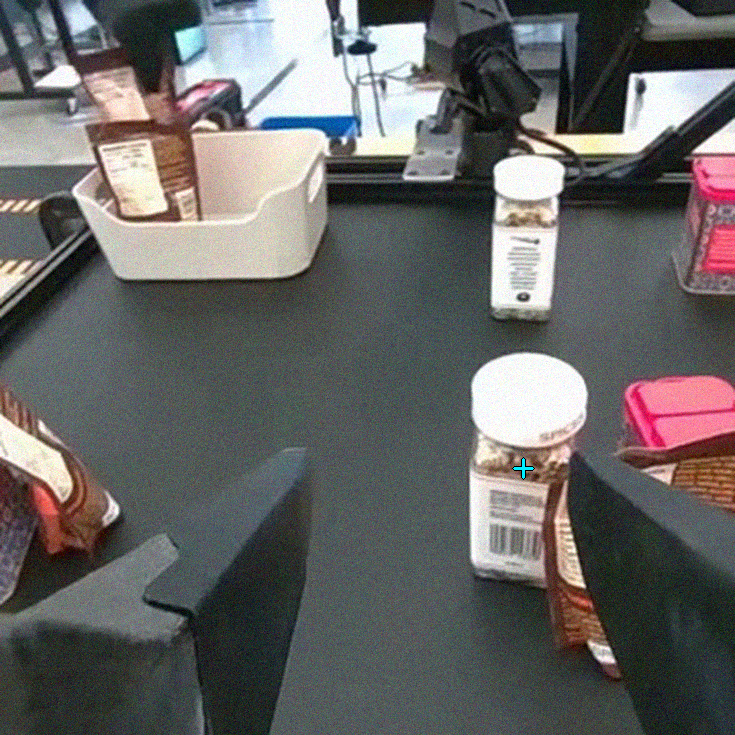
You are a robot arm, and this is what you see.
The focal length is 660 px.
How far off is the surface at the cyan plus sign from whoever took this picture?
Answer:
Approximately 26.3 cm.
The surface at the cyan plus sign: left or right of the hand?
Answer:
Right.
